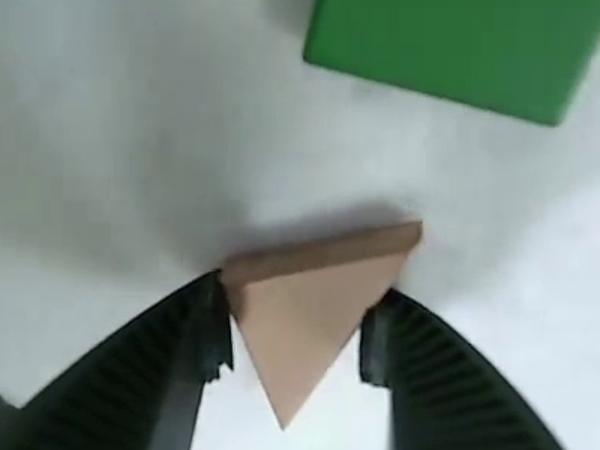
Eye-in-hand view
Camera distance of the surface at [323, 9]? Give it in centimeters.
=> About 8.7 cm.
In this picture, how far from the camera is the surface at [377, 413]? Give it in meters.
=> About 0.142 m from the camera.
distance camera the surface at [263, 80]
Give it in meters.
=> Estimated at 0.098 m.
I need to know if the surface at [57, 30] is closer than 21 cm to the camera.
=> Yes
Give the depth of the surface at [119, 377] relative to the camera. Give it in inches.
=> It's about 3.8 in away.
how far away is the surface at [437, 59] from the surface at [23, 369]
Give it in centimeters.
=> Roughly 10.1 cm.
